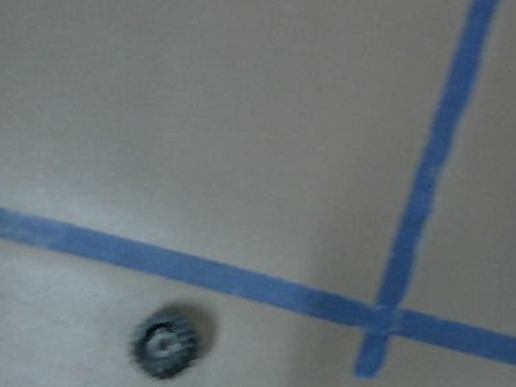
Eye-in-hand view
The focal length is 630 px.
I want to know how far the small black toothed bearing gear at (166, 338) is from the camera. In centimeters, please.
22 centimeters

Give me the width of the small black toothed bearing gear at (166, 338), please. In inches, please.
1 inch

